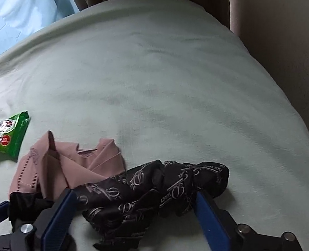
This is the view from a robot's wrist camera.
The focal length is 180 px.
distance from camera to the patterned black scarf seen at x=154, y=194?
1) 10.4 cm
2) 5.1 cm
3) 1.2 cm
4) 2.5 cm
1) 10.4 cm
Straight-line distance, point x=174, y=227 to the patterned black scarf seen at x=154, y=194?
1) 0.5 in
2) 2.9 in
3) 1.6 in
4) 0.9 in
3) 1.6 in
